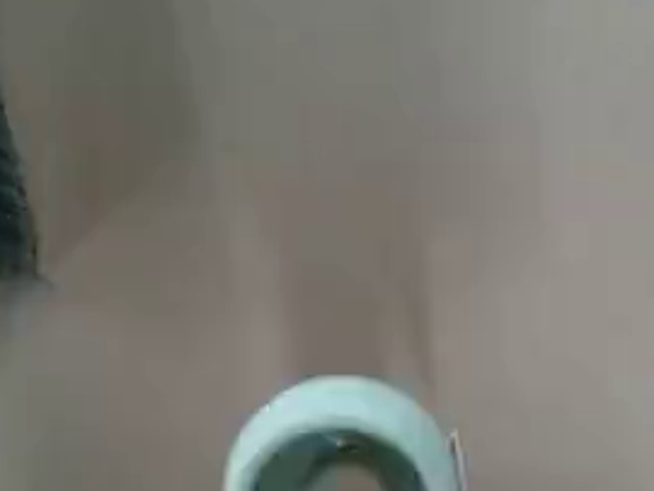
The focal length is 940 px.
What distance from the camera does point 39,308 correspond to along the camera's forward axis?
32.1cm

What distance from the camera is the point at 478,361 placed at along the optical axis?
292 mm

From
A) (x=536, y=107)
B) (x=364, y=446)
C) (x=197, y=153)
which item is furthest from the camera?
(x=197, y=153)

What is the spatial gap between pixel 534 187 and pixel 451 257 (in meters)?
0.033

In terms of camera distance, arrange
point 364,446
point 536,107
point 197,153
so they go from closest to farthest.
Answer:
point 364,446
point 536,107
point 197,153

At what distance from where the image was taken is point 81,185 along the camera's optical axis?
1.042 feet

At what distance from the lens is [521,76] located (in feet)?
0.951

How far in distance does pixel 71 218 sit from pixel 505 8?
15.2 cm

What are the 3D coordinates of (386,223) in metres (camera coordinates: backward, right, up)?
(-0.298, 0.019, 0.006)

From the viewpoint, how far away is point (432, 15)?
295mm

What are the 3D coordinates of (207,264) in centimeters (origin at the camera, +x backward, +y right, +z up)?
(-30.9, -3.8, -0.7)

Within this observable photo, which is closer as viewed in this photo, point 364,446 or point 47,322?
point 364,446

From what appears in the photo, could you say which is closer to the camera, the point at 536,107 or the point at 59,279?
the point at 536,107

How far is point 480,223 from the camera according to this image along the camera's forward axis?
11.49 inches

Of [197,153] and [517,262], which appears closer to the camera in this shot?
[517,262]

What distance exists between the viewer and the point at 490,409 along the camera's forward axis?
291 millimetres

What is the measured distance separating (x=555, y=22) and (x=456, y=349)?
0.103 m

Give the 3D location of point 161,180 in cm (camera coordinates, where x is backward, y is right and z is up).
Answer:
(-31.2, -5.2, 2.0)

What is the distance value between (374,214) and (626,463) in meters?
0.112

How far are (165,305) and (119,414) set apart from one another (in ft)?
0.132

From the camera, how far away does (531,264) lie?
28.9cm

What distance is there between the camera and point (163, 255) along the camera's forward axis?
312 mm

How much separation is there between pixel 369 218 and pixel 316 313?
1.35 inches
